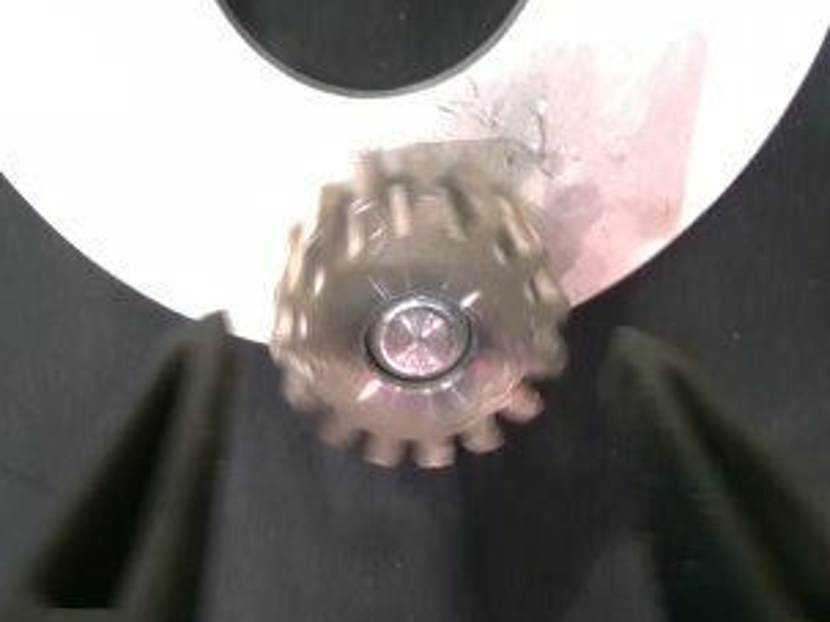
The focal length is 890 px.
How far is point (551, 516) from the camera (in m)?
0.18
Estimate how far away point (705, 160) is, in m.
0.14
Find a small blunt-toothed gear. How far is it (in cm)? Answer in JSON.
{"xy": [415, 338], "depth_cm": 11.9}
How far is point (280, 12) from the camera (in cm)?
13.3
